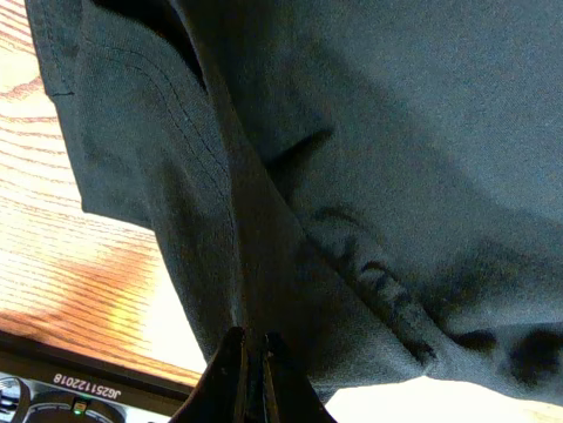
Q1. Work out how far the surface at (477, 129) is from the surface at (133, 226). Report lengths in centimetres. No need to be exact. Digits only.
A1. 17

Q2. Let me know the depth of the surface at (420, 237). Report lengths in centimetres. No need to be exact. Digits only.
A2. 20

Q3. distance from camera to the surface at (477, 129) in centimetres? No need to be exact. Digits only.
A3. 17

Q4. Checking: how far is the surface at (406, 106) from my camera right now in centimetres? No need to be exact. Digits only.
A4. 16

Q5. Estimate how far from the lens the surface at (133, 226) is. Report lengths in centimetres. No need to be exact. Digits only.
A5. 20

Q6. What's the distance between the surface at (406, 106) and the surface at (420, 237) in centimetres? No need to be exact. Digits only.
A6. 7

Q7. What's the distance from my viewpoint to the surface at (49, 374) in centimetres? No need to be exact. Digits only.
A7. 24

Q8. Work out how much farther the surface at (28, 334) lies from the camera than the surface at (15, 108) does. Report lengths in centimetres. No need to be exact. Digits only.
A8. 9

